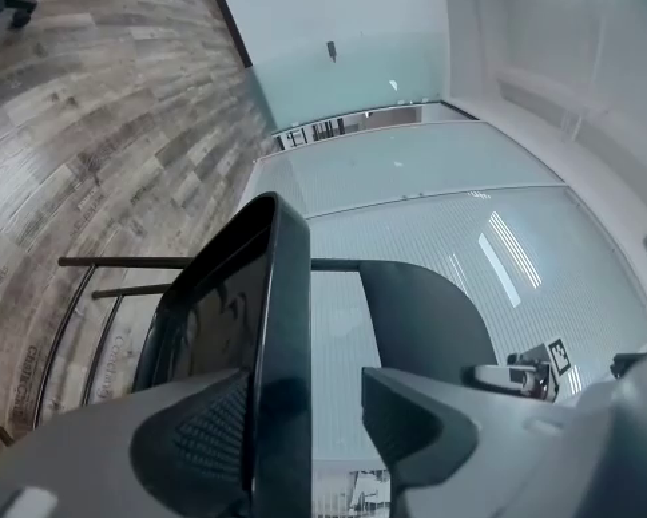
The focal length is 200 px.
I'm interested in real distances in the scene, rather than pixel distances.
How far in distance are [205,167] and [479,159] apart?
173.7 cm

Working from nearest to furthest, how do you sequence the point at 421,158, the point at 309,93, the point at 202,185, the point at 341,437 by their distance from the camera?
the point at 341,437 → the point at 202,185 → the point at 421,158 → the point at 309,93

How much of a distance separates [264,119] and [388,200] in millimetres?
2077

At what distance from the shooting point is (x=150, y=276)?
2.031ft

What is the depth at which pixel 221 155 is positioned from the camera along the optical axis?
1223mm

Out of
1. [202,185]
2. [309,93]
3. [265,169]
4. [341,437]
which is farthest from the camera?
[309,93]

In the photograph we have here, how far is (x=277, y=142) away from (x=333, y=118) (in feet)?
2.698

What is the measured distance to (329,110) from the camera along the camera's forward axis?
218.0 centimetres

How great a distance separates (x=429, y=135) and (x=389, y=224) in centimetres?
111.0

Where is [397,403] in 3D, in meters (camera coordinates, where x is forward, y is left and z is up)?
(0.060, -0.028, -0.051)

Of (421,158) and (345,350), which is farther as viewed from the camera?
(421,158)

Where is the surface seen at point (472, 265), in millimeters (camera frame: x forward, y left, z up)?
(710, -594, -18)

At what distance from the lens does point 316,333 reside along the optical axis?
0.714 meters

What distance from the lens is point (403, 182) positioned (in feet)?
3.649

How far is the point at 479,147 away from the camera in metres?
1.204

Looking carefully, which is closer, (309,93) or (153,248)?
(153,248)

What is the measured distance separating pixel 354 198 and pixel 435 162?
0.623 metres

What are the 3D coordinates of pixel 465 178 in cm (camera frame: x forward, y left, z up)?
(102.3, -83.2, 47.9)

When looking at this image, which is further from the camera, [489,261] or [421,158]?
[421,158]

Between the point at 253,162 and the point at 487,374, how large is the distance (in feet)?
6.684

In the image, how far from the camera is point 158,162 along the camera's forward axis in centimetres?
70.2

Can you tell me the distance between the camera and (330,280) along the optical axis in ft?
2.744

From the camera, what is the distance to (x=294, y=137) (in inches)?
99.36
